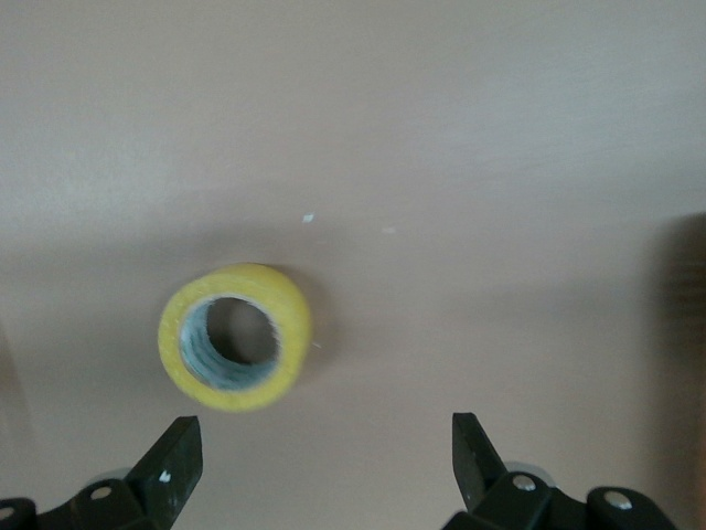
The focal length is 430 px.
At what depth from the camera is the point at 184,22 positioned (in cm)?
31.8

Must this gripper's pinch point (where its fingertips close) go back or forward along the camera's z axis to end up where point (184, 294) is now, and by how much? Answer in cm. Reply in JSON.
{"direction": "forward", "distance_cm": 14.6}

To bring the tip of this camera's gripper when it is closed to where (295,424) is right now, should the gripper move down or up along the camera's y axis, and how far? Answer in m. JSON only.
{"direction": "down", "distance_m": 0.077}

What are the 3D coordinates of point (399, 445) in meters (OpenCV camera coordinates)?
(0.038, 0.154, 0.366)

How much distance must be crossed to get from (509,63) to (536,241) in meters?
0.134

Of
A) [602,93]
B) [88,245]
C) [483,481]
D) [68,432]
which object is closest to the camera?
[483,481]

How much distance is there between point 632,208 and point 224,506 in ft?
1.396

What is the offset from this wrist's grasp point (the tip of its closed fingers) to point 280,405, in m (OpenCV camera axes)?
(-0.054, 0.060, 0.204)

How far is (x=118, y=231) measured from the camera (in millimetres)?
352

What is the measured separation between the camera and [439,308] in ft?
1.140

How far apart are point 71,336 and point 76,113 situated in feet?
0.619

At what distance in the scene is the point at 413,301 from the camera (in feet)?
1.142

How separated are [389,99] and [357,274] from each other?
0.136 m

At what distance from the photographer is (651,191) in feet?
1.050

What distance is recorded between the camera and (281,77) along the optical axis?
1.051ft

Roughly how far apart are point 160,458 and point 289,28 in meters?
0.301

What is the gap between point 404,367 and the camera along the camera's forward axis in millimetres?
356

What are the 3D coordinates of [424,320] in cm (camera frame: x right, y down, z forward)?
(5.6, 4.4, 35.0)

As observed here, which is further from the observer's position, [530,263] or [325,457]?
[325,457]

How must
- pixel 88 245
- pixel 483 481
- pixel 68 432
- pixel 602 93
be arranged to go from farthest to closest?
pixel 68 432 > pixel 88 245 > pixel 602 93 > pixel 483 481

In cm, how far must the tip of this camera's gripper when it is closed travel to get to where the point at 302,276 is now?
19.6

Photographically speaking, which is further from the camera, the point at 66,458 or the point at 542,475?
the point at 66,458

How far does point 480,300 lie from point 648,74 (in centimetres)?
20.4

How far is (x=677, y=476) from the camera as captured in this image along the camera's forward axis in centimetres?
35.4

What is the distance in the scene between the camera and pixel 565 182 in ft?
1.057

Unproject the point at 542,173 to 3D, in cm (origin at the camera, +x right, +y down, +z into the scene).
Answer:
(14.1, -7.0, 32.2)

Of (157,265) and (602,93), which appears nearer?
(602,93)
